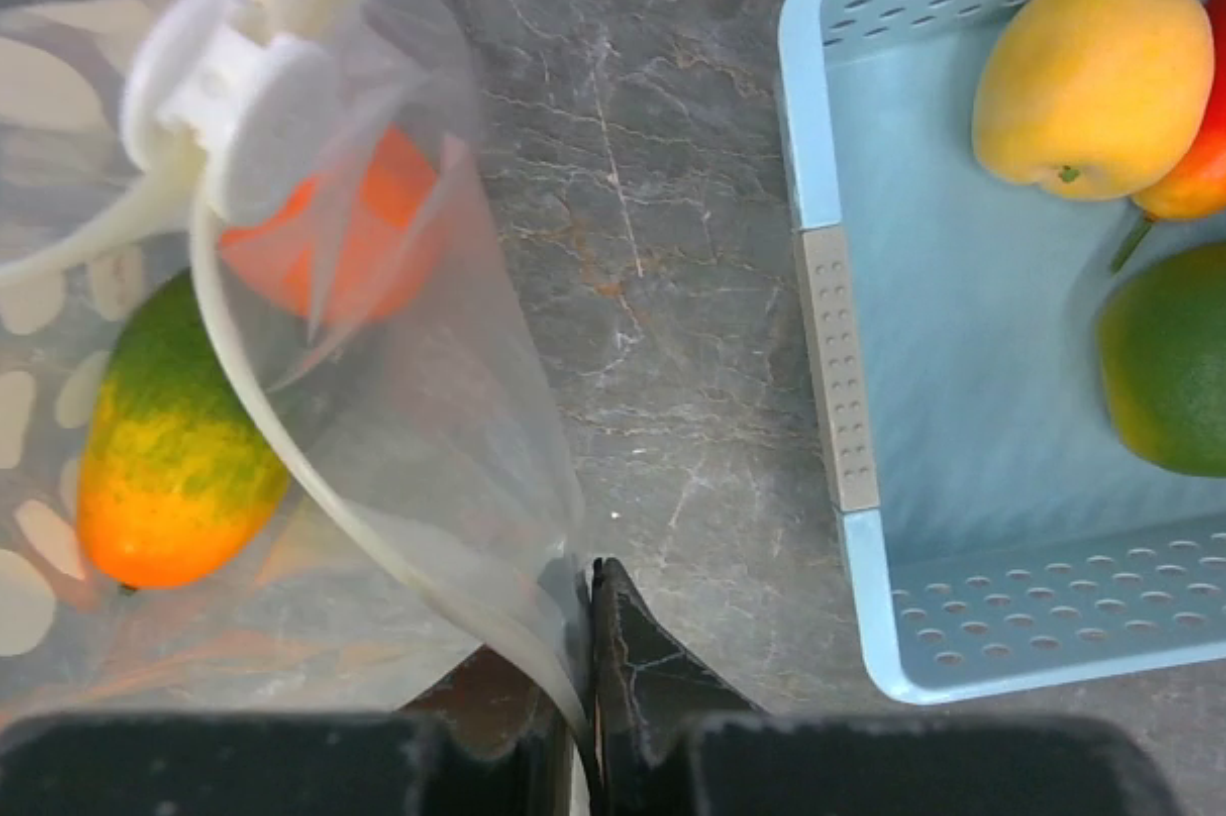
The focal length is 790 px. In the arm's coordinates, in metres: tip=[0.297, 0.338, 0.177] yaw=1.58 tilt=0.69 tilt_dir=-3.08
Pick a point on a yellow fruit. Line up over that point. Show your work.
Yellow fruit: pixel (1099, 77)
Spot straight below the gripper: (605, 441)
Gap right in the picture ≈ 0.141 m
Gap up in the picture ≈ 0.114 m
Picture right, in the arm's axes = (cos(yaw), sin(yaw)) = (cos(1.58), sin(1.58)) = (-0.009, 1.000)
Picture up, in the arm's axes = (-sin(yaw), cos(yaw)) = (-1.000, -0.009)
Move = gap right * picture right + gap up * picture up = 0.141 * (-0.009, 1.000) + 0.114 * (-1.000, -0.009) = (-0.115, 0.140) m
Goal = tip + move = (0.297, 0.338) + (-0.115, 0.140) = (0.182, 0.478) m
Length of the move = sqrt((-0.115)^2 + 0.140^2) = 0.181 m
Already lined up (within 0.02 m)? 0.181 >= 0.02, so no
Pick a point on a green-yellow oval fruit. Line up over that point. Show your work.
Green-yellow oval fruit: pixel (178, 485)
Spot straight below the gripper: (605, 441)
Gap right in the picture ≈ -0.124 m
Gap up in the picture ≈ -0.002 m
Picture right, in the arm's axes = (cos(yaw), sin(yaw)) = (cos(1.58), sin(1.58)) = (-0.009, 1.000)
Picture up, in the arm's axes = (-sin(yaw), cos(yaw)) = (-1.000, -0.009)
Move = gap right * picture right + gap up * picture up = -0.124 * (-0.009, 1.000) + (-0.002) * (-1.000, -0.009) = (0.003, -0.124) m
Goal = tip + move = (0.297, 0.338) + (0.003, -0.124) = (0.300, 0.214) m
Length of the move = sqrt(0.003^2 + (-0.124)^2) = 0.124 m
Already lined up (within 0.02 m)? 0.124 >= 0.02, so no
